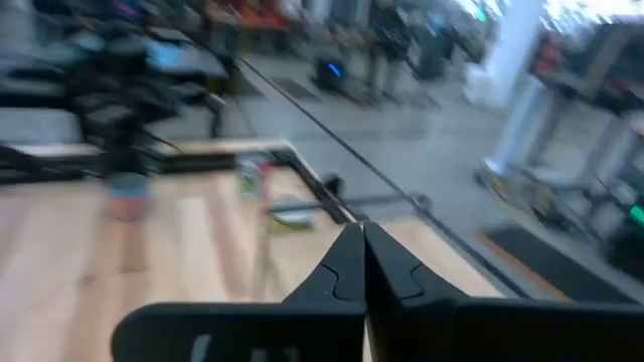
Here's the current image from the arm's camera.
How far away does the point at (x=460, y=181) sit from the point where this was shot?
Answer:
116.8 inches
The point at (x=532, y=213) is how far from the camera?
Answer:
104.7 inches
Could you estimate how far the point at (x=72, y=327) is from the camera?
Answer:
15.1 inches
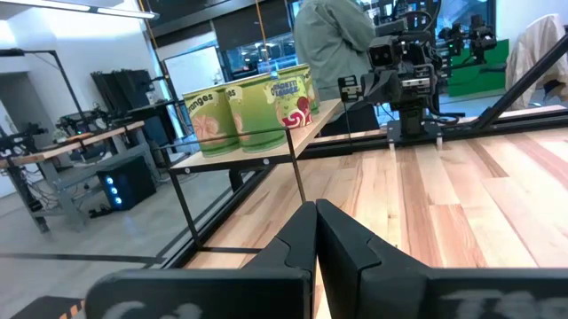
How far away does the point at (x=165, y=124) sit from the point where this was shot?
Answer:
161.2 inches
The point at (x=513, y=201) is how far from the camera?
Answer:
15.9 inches
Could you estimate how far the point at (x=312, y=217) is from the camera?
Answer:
3.5 inches
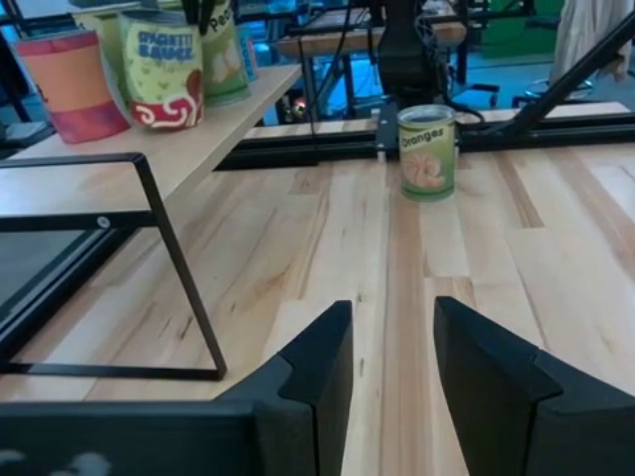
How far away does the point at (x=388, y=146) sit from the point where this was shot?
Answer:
24.7 inches
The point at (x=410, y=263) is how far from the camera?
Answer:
16.5 inches
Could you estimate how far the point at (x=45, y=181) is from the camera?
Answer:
12.6 inches
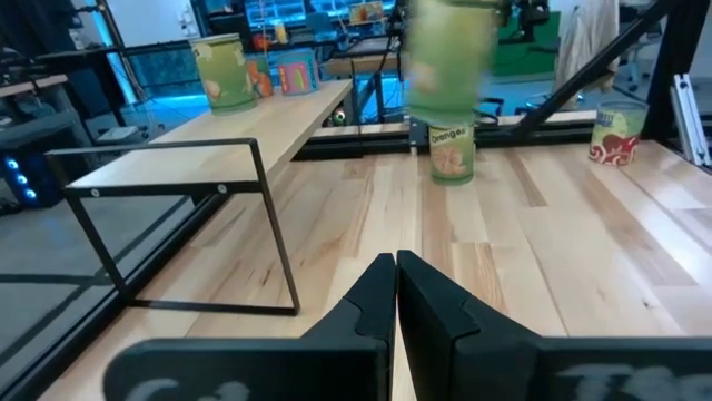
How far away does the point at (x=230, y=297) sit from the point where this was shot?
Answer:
15.4 inches
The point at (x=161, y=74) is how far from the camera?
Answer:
147.2 inches
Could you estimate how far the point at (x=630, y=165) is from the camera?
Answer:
21.7 inches
